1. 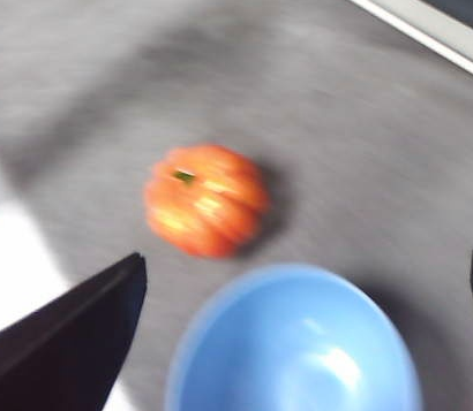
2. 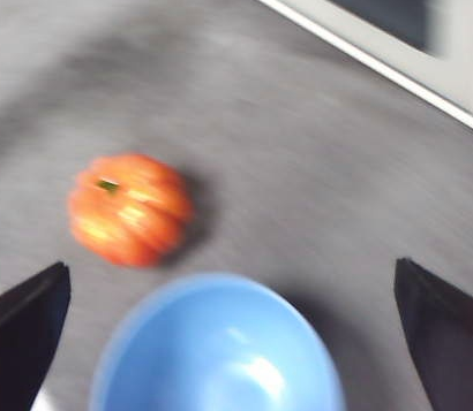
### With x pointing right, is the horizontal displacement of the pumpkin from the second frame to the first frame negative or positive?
positive

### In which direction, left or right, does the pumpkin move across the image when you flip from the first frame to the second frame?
left

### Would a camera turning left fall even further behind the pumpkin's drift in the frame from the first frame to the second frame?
no

